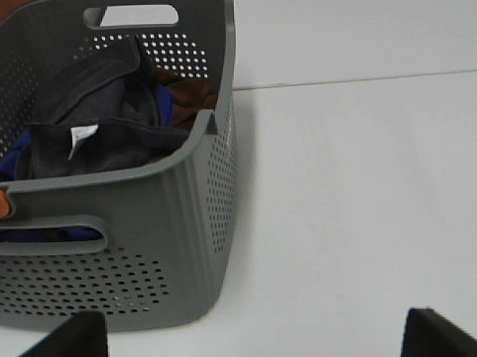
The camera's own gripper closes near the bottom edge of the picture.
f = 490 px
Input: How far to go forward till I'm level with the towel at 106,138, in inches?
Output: 14.6 inches
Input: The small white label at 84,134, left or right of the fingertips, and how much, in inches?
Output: left by 6.0 inches
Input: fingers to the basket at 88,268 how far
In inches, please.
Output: 11.1 inches
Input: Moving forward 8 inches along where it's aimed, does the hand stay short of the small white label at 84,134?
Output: yes
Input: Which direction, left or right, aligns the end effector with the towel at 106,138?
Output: left
